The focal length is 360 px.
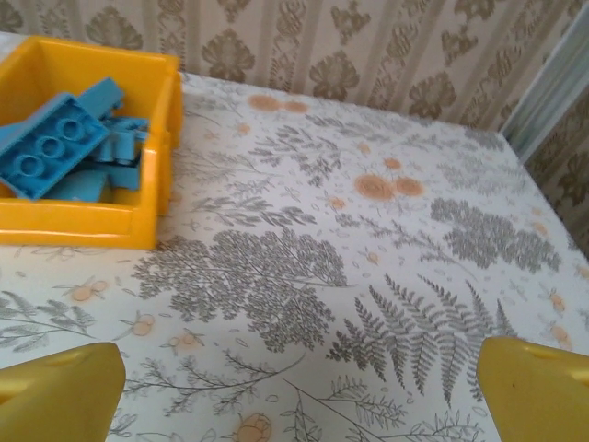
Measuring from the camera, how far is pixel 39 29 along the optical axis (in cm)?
44.0

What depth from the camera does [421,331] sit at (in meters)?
0.262

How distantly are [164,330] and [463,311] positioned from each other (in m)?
0.222

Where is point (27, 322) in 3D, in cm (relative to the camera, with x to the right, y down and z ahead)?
(-16.3, 6.1, 21.4)

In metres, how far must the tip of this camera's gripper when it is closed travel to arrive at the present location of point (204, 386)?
0.141

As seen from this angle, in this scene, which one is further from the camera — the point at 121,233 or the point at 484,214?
the point at 484,214

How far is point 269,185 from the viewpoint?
34.1 cm

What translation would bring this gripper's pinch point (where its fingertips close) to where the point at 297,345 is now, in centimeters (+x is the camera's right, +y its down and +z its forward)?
(-0.1, 4.7, 14.3)

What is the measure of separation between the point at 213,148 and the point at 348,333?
226 mm

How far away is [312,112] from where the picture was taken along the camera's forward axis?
45.2 cm

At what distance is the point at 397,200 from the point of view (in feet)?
1.193

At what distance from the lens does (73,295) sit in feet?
0.760

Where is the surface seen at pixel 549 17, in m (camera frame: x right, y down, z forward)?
(0.304, -0.244, 0.428)

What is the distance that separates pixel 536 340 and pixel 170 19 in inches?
19.78

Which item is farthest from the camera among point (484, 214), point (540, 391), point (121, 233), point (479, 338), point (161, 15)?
point (161, 15)

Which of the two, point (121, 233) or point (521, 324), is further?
point (521, 324)

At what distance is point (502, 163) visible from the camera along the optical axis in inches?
17.90

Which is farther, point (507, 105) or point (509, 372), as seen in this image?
point (507, 105)

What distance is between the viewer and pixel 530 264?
13.12 inches

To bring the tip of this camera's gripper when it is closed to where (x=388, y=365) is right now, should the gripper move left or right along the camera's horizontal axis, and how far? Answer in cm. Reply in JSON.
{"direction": "right", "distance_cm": 6.0}

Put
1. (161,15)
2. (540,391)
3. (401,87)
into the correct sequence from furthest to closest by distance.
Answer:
(401,87)
(161,15)
(540,391)

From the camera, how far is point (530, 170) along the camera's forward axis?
1.695 ft

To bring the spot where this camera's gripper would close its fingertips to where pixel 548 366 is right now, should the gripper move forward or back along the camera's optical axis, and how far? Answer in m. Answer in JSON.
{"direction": "back", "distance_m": 0.020}

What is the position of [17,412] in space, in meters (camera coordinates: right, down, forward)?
(-0.048, 0.033, 0.061)

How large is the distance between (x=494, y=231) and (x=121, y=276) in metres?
0.339

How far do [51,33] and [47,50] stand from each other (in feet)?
0.664

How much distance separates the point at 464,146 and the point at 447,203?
0.440 ft
